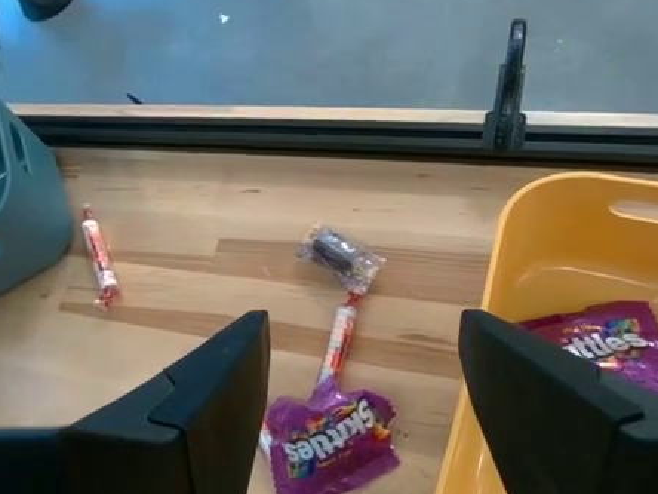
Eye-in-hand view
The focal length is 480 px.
**Question:** I need to know: is the packet seen at column 332, row 436 over 12 cm from the camera? Return a boolean.
**Answer:** True

**Question:** Pixel column 463, row 444 — depth?
**Answer:** In camera coordinates, pixel column 463, row 444 has a depth of 22.4 cm.

**Question:** What's the z-distance of the pink stick seen at column 100, row 254 from the camera?
**Answer:** From the viewpoint of this photo, the pink stick seen at column 100, row 254 is 35.8 cm away.

**Question:** Pixel column 414, row 15 closer than the yellow bin seen at column 629, row 276? Return a boolean.
**Answer:** False

